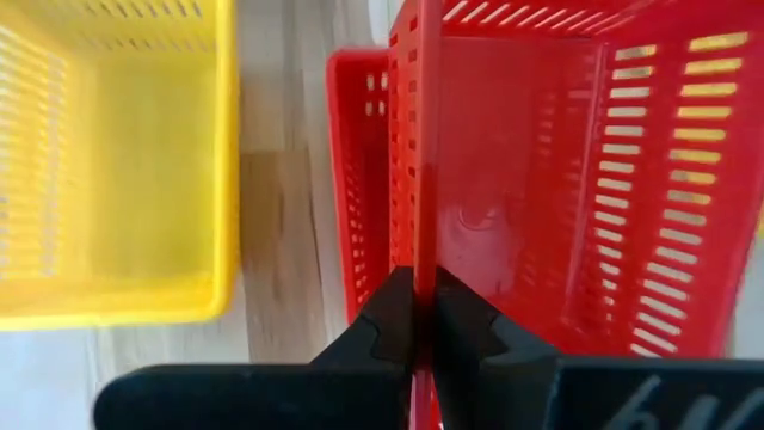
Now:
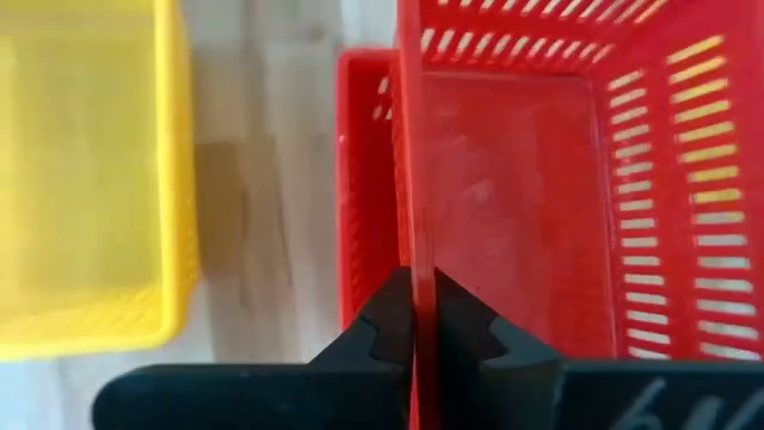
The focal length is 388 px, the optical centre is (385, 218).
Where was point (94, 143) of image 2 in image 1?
[158, 150]
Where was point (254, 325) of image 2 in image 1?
[285, 311]
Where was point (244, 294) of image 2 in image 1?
[277, 283]
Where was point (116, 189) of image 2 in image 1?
[174, 189]
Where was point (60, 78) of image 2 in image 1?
[134, 96]
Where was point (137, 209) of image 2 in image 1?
[191, 207]
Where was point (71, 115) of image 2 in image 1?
[141, 126]
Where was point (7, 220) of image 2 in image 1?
[87, 213]
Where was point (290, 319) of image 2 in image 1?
[317, 307]
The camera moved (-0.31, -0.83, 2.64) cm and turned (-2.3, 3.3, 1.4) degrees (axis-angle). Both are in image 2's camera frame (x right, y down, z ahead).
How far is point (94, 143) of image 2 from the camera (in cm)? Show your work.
Same point in image 1: (158, 150)
Lens distortion: small
With the camera's turn undone = (158, 150) rotated by (2.3, -3.3, -1.4) degrees = (123, 137)
Disparity in x = 123 - 94 = 29 px
Pixels from centre = 123 - 385 = -262 px
Depth = (focal length * move right - pixels from centre * move ahead) / disparity = (388 * (-0.31) - (-262) * 2.64) / 29 = (-120.28 - (-691.68)) / 29 = 571.4 / 29 = 19.7 cm
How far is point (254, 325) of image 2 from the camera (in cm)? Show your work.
Same point in image 1: (285, 311)
Lens distortion: small
With the camera's turn undone = (285, 311) rotated by (2.3, -3.3, -1.4) degrees = (264, 299)
Disparity in y = 299 - 325 = -26 px
Pixels from centre = 299 - 218 = 81 px
Depth = (focal length * move down - pixels from centre * move ahead) / disparity = (388 * (-0.83) - 81 * 2.64) / (-26) = (-322.04 - 213.84) / (-26) = -535.88 / (-26) = 20.6 cm
